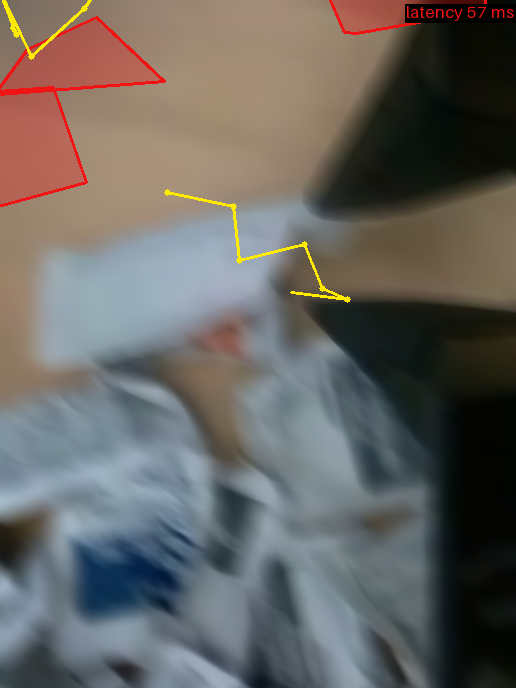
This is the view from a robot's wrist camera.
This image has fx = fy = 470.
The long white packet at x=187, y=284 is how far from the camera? Approximately 0.120 metres.
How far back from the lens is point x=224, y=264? Approximately 0.120 metres.
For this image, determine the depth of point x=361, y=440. Approximately 0.125 metres.
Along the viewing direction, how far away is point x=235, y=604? Approximately 0.119 metres.
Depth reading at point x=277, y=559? Approximately 0.122 metres.
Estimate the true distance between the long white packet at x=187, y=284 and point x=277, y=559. Approximately 0.074 metres.
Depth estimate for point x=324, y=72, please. Approximately 0.131 metres.
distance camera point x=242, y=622 Approximately 0.117 metres.
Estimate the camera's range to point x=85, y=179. Approximately 0.134 metres.
